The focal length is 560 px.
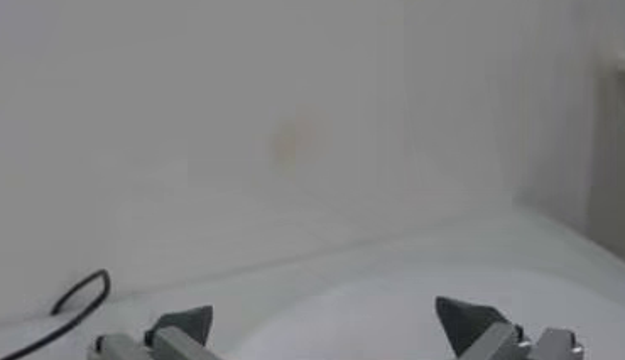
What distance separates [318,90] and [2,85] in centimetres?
34.2

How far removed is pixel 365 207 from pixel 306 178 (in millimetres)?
81

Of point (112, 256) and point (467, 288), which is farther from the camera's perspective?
point (112, 256)

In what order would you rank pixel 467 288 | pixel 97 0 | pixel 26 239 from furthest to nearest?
1. pixel 26 239
2. pixel 97 0
3. pixel 467 288

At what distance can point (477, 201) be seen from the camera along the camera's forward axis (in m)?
0.69

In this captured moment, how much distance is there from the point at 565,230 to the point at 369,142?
0.23 m

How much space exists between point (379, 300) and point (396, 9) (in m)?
0.32

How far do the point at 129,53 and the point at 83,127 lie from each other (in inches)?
3.81

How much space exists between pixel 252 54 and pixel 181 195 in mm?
178

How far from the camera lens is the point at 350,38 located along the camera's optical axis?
2.038 feet

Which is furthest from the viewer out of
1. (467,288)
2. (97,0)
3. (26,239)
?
(26,239)

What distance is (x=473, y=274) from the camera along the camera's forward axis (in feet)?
1.62

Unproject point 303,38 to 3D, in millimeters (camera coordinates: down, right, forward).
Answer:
(-156, -11, 614)

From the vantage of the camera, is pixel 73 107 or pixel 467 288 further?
pixel 73 107

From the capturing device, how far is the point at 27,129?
0.60 meters

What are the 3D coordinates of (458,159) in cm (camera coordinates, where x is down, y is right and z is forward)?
(-2.4, 17.5, 67.5)

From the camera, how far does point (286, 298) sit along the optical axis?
58.2cm

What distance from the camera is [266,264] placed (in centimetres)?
67.1

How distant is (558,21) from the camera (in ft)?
2.14

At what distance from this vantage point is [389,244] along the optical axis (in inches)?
25.97

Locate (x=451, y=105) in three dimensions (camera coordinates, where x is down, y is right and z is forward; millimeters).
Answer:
(-87, 163, 658)

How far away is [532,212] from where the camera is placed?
67.6 centimetres

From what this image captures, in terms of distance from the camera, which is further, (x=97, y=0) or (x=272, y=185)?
(x=272, y=185)
